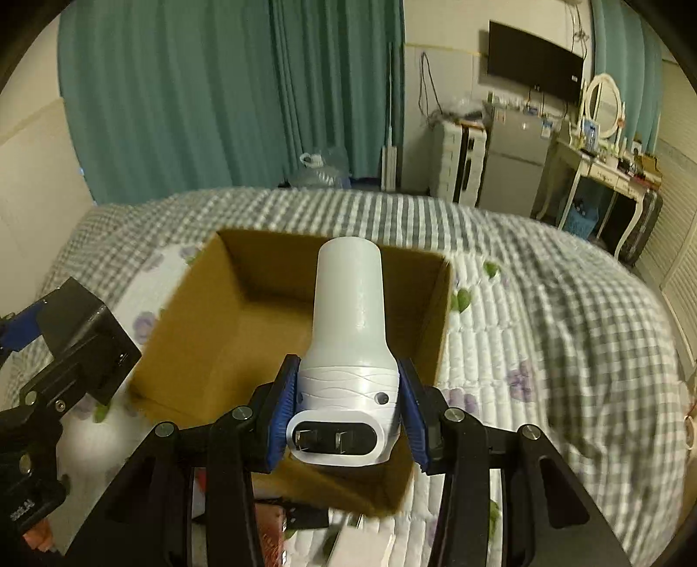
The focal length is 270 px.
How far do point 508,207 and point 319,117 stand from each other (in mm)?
1531

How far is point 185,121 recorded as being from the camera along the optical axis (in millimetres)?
899

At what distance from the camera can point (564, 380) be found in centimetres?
18.9

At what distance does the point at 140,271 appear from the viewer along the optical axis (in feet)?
1.12

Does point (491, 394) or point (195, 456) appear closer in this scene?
point (195, 456)

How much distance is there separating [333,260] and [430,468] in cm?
9.5

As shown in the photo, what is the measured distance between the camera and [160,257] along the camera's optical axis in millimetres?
366

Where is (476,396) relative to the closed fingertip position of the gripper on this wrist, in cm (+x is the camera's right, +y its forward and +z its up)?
(12.1, 9.3, -6.2)

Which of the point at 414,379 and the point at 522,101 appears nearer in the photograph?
the point at 414,379

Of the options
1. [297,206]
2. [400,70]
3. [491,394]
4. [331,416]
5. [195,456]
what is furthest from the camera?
[400,70]

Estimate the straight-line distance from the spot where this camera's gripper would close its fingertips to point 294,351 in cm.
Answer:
16.9

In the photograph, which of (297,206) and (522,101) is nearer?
(297,206)

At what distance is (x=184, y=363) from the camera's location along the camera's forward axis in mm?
222

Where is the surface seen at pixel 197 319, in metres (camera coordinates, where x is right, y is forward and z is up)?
(-0.150, 0.237, -0.026)

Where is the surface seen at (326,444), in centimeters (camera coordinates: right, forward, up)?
(-0.8, 8.0, -5.1)

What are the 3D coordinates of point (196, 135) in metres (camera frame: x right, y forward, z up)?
(-0.747, 1.003, 0.773)

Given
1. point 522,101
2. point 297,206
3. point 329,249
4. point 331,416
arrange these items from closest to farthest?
point 331,416, point 329,249, point 297,206, point 522,101

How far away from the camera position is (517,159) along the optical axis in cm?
125.1

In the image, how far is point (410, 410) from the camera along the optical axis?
89 millimetres

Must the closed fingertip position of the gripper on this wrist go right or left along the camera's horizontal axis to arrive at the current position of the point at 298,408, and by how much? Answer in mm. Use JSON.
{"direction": "left", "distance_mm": 20}

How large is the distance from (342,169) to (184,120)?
1.11 m

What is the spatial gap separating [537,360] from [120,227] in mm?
764

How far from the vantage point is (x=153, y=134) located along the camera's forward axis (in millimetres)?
782

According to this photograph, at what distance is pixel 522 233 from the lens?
363 millimetres

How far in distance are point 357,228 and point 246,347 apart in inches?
9.08

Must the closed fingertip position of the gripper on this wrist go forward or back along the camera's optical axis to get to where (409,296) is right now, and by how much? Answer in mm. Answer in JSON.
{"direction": "forward", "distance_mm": 118}

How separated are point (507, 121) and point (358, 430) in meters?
1.72
